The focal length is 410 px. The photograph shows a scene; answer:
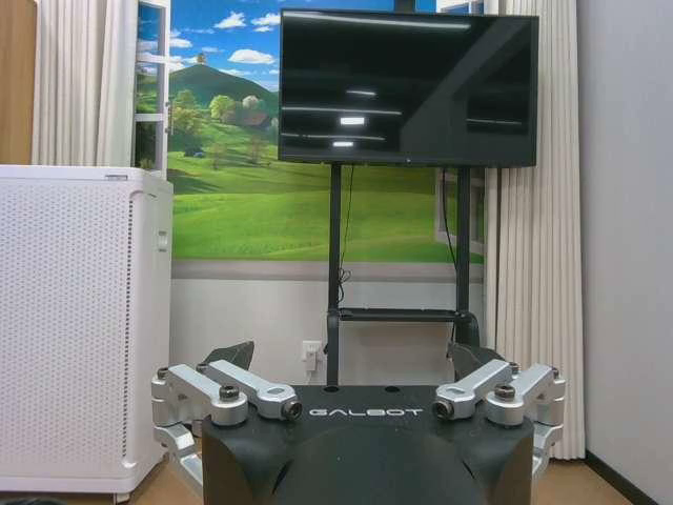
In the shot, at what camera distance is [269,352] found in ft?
5.73

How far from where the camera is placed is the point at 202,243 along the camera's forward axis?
1748 millimetres

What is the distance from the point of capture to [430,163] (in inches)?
59.36

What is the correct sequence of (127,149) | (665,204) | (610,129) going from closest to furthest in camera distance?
(665,204) < (610,129) < (127,149)

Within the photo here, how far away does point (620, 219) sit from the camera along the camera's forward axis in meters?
1.41

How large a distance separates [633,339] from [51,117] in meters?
2.29

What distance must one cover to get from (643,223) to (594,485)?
93.3cm

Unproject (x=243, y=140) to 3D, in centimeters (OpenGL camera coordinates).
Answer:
(-37.5, 49.3, -174.5)

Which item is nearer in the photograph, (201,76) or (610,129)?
(610,129)

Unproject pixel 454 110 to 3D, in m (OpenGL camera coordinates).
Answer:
(0.450, 0.531, -1.492)

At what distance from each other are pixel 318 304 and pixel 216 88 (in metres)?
1.02

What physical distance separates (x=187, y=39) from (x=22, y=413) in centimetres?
153.9

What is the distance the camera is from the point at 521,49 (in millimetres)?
1487

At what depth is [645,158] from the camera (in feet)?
4.29

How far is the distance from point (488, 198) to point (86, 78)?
5.434 feet

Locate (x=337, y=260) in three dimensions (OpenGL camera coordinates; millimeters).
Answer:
(21, -16, -1598)

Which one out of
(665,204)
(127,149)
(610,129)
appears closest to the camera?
(665,204)

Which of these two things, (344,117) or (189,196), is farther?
(189,196)

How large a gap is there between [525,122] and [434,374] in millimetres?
1056

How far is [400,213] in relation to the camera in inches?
68.32

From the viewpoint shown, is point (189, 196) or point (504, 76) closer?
point (504, 76)

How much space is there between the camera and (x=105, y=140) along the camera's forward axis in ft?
5.26

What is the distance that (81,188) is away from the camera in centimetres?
124.4
